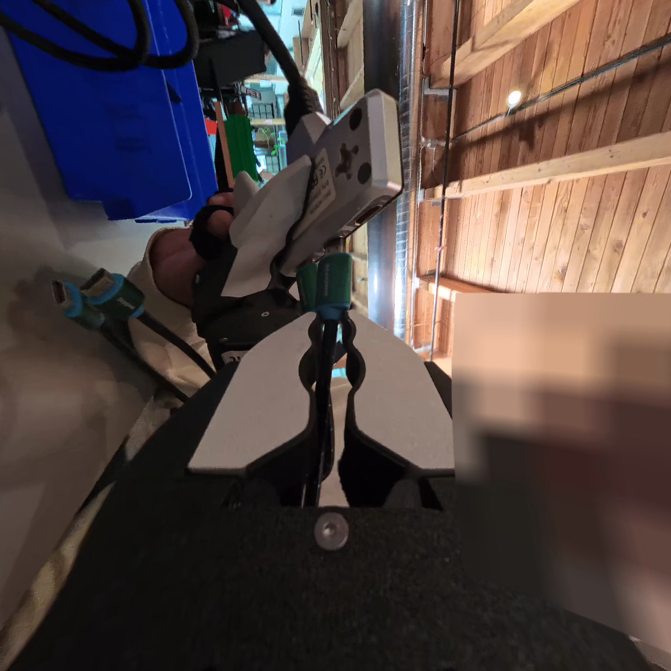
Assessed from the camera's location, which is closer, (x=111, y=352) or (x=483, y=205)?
(x=111, y=352)

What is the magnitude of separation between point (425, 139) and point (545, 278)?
8.056 feet

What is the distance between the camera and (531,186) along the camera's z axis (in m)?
2.77

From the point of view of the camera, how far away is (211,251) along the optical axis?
0.17 m

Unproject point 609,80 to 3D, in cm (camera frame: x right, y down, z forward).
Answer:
(201.5, -187.1, 206.9)

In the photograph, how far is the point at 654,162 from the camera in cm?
172.0

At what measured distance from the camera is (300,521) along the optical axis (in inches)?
1.97

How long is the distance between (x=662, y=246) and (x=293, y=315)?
288.3cm

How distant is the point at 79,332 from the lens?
0.23 metres

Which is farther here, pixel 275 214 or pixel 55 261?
pixel 55 261

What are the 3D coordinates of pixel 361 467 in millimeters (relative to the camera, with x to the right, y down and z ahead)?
(7, 34, 72)

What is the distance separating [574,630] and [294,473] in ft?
0.18

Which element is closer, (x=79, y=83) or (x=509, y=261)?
(x=79, y=83)

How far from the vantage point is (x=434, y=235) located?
4.29m

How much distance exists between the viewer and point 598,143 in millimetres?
2189

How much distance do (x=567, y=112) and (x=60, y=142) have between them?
11.482 ft

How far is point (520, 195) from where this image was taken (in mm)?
2898
